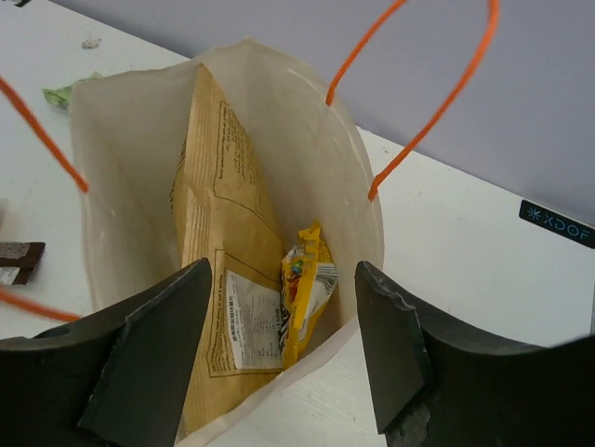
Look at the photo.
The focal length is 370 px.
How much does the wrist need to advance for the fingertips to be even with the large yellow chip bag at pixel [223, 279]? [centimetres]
The large yellow chip bag at pixel [223, 279] lies ahead of the gripper tips, along the gripper axis, by 3.7 centimetres.
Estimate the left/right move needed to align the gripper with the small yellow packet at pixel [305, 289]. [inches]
For the fingers to line up with the small yellow packet at pixel [305, 289], the hand should shift 0.5 inches to the right.
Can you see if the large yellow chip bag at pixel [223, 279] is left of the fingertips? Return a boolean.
true
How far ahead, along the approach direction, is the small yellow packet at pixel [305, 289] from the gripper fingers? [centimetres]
Depth-wise, along the approach, the small yellow packet at pixel [305, 289] lies in front of the fingers by 5.9 centimetres.
